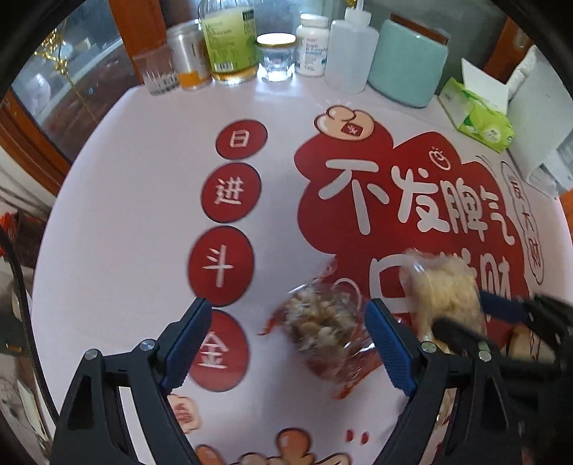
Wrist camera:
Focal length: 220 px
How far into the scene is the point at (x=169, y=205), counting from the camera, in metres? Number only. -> 0.179
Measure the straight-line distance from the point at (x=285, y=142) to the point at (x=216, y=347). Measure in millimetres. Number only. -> 194
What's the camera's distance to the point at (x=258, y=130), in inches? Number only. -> 8.3
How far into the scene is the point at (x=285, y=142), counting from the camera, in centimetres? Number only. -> 20.4
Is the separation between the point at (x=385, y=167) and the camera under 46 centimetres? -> yep
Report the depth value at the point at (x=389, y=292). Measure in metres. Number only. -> 0.155
